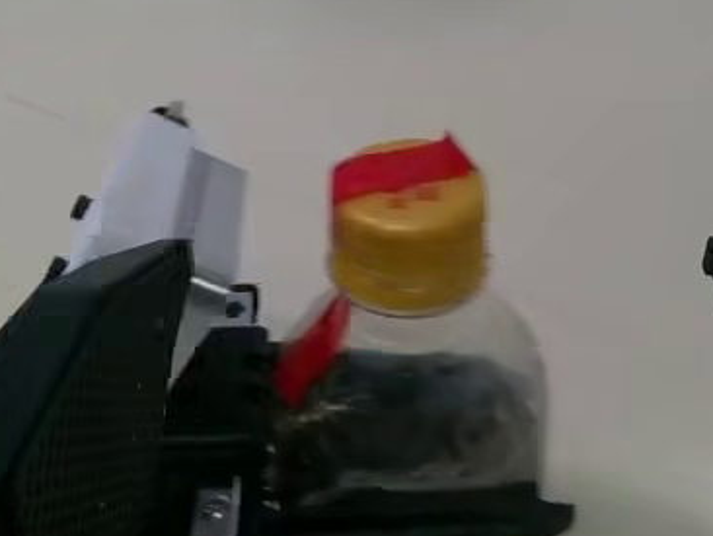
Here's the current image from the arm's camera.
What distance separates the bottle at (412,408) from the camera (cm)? Around 15.6 centimeters.
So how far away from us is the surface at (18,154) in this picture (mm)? Around 447 millimeters.
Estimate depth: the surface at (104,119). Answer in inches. Around 18.3 inches.
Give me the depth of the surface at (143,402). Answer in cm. Around 8.6 centimeters.
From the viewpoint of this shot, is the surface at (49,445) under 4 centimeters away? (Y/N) N.
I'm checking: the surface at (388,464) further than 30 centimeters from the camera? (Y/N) N.
